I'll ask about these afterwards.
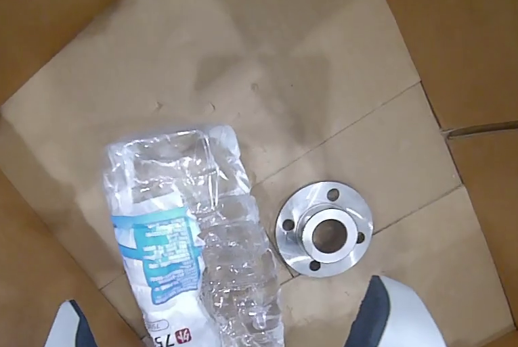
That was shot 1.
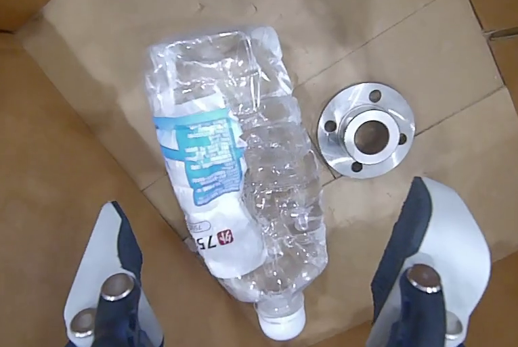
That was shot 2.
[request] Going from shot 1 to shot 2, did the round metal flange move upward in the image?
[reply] Yes
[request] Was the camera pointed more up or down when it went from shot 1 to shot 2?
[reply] Down
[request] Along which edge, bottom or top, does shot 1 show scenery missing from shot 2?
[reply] Top
